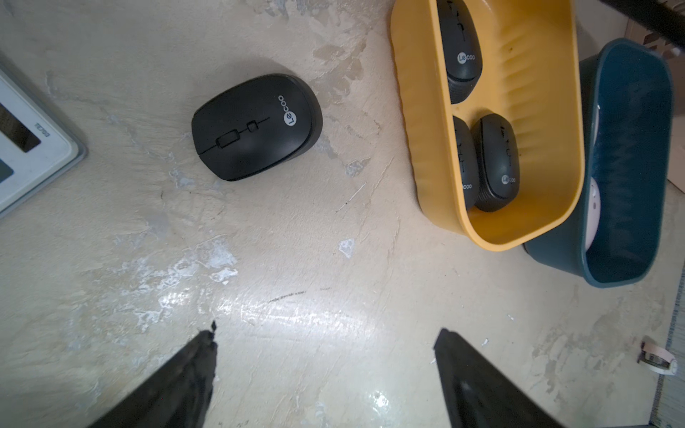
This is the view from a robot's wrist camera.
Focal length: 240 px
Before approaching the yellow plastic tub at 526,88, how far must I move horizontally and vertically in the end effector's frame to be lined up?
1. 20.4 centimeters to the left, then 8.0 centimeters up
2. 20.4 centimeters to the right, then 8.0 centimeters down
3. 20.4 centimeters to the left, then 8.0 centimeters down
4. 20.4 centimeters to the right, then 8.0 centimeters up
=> 4. 20.4 centimeters to the right, then 8.0 centimeters up
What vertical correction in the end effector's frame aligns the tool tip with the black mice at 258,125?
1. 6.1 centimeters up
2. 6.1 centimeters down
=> 1. 6.1 centimeters up
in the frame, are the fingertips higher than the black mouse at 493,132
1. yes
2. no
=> 2. no
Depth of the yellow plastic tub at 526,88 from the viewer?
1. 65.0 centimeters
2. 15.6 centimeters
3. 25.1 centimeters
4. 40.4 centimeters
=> 3. 25.1 centimeters
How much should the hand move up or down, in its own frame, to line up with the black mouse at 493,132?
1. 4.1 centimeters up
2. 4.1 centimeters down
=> 1. 4.1 centimeters up
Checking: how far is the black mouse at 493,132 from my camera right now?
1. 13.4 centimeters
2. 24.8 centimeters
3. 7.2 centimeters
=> 2. 24.8 centimeters
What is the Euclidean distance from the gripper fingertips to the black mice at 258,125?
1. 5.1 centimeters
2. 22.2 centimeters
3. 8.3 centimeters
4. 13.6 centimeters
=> 4. 13.6 centimeters
